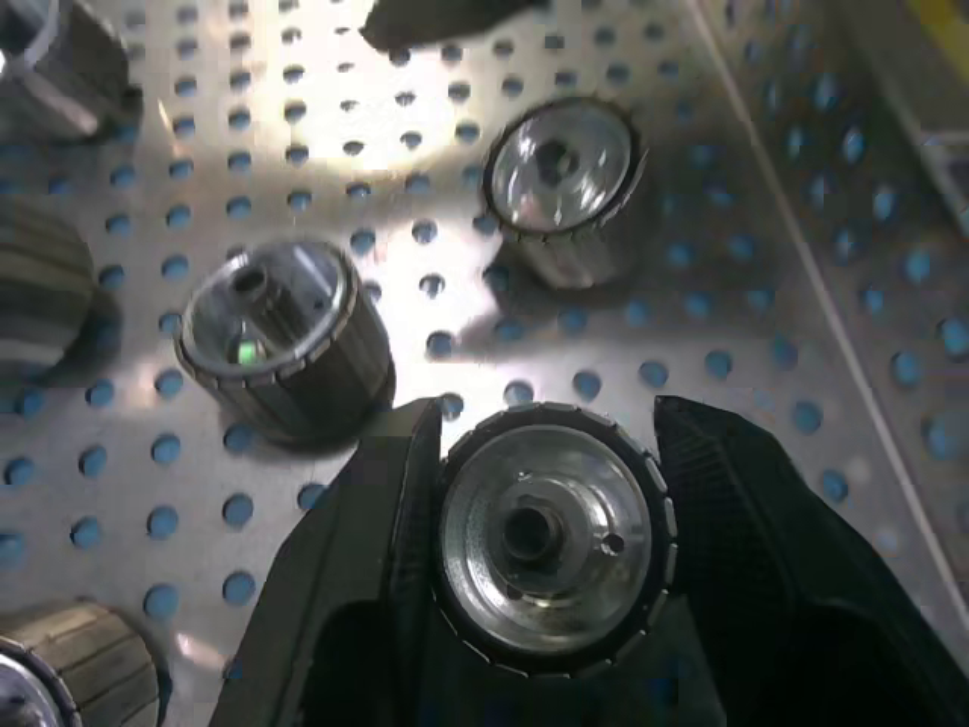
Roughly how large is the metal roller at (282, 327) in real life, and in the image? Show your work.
Actual size: about 4.0 cm
Opposite edges: (215, 271), (373, 403)
Size in the image = sqrt((373 - 215)^2 + (403 - 271)^2) = 206 px
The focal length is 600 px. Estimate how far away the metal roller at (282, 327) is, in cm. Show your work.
Distance = focal length * actual size / size in the image = 600 * 4.0 / 206 = 11.7 cm
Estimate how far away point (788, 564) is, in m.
0.063
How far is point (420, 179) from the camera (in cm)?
15.0
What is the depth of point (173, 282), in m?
0.141
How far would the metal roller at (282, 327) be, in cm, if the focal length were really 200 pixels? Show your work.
Distance = focal length * actual size / size in the image = 200 * 4.0 / 206 = 3.9 cm
